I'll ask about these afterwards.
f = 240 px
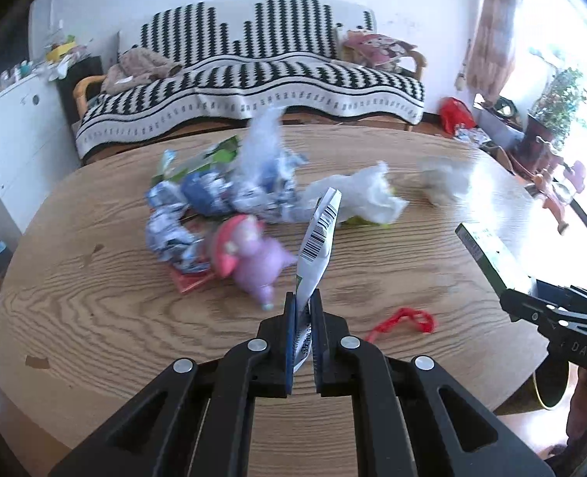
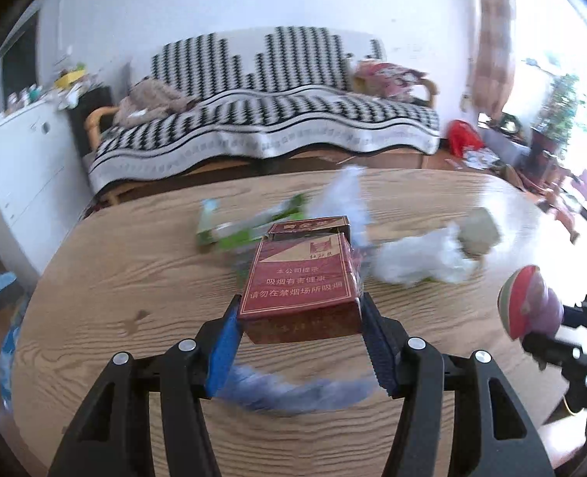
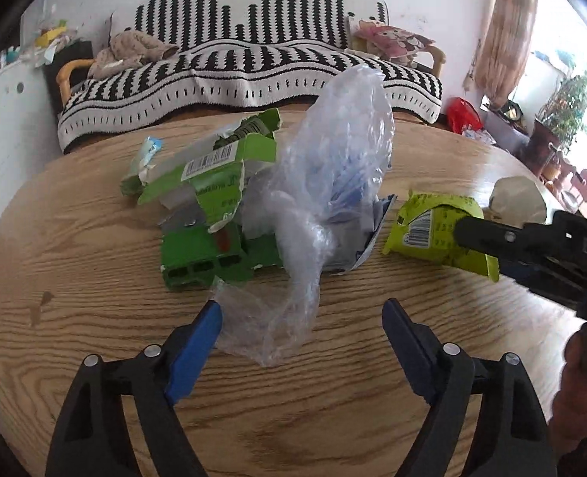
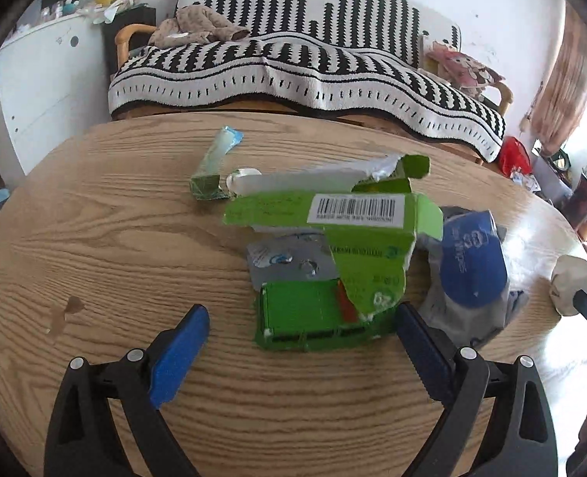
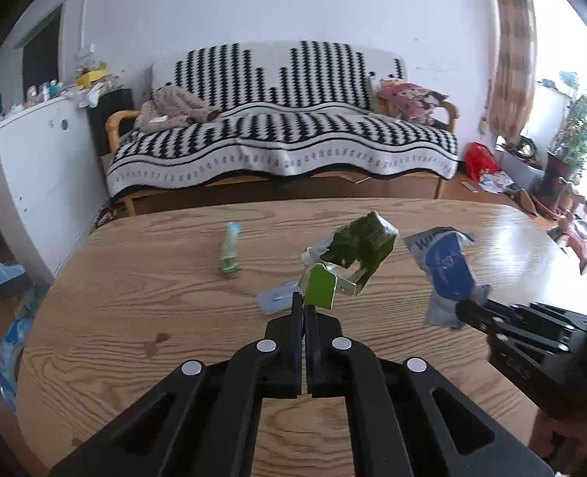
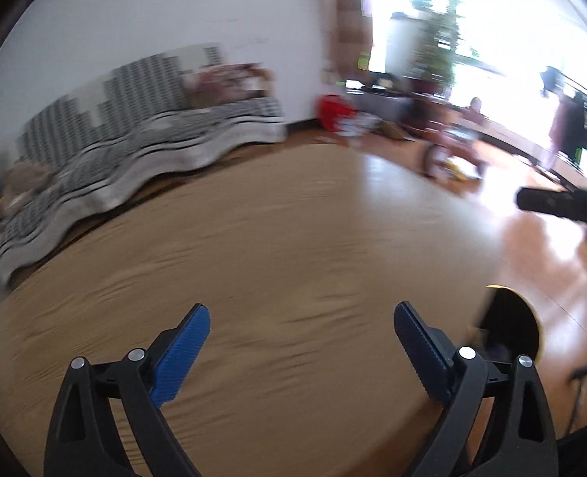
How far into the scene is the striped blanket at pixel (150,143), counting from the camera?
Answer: about 77.3 cm
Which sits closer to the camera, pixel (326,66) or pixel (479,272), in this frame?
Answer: pixel (479,272)
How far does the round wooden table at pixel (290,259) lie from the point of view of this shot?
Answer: about 29.1 cm
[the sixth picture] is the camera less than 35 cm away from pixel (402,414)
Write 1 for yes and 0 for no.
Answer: 1
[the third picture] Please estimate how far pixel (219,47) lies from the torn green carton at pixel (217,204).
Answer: about 120.2 cm
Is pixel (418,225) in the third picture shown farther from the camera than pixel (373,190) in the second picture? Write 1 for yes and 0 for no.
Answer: 0
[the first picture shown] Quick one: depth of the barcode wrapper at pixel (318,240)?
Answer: about 11.9 cm
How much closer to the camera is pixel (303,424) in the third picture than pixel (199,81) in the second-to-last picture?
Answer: 98.0 cm
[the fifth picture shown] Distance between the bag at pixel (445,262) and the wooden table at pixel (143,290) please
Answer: about 36.5 cm
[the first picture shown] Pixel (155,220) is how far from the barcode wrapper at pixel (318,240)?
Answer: about 13.2 cm
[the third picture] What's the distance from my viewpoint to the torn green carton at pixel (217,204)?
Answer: about 11.5 cm
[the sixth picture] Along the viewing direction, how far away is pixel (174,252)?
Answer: about 31.5 cm
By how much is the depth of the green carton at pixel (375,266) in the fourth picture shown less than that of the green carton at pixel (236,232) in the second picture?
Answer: 17.8 cm
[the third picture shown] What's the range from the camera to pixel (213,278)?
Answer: about 13.1 cm
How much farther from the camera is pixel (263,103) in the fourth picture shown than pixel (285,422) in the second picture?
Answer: 52.9 cm
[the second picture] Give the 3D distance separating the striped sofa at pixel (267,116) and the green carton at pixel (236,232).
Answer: about 71.8 cm
